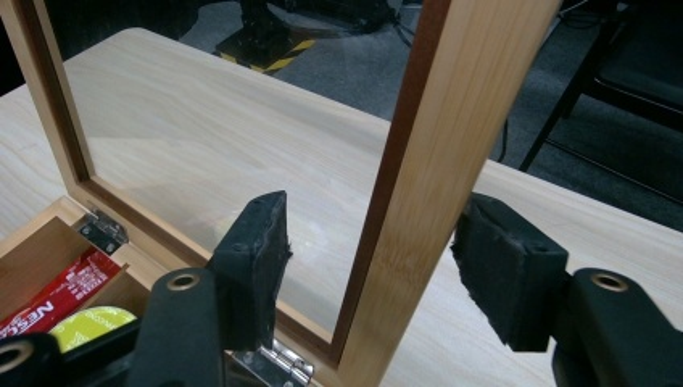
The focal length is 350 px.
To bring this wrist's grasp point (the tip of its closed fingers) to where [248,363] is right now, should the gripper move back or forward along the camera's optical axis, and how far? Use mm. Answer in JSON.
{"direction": "forward", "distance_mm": 54}

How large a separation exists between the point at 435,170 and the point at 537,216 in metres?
0.257

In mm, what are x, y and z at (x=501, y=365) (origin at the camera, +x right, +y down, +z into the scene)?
(106, 113, 229)

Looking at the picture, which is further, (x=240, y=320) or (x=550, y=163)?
(x=550, y=163)

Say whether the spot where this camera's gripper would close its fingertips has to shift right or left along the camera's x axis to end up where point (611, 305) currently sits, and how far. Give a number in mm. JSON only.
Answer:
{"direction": "right", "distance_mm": 36}

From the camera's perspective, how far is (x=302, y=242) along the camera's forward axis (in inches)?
5.55

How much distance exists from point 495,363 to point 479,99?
0.716 feet

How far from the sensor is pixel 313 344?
0.156 metres

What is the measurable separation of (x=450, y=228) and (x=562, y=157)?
50.36 inches

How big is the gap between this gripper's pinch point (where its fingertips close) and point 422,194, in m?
0.027

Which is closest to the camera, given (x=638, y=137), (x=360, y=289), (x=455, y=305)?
(x=360, y=289)

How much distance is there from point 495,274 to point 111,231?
0.719 ft

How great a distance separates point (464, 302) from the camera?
254 millimetres

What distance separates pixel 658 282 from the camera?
0.259 meters

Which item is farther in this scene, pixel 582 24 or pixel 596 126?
pixel 582 24

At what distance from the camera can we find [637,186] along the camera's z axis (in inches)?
42.35

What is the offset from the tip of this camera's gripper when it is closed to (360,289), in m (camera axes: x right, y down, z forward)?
(-0.002, 0.026, 0.007)

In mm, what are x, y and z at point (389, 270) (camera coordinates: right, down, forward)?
(15, 24, 107)

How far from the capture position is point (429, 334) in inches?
9.53

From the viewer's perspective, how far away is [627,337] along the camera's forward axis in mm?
51

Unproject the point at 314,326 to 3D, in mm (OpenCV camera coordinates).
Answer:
(-12, 60, 157)

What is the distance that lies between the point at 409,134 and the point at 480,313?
0.691ft

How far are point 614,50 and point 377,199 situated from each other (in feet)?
3.237

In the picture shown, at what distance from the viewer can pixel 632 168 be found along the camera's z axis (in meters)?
1.141

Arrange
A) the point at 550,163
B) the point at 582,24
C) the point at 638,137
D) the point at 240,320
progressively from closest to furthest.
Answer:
1. the point at 240,320
2. the point at 550,163
3. the point at 638,137
4. the point at 582,24

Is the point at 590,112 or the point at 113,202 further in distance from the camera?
the point at 590,112

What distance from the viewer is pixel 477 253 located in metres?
0.083
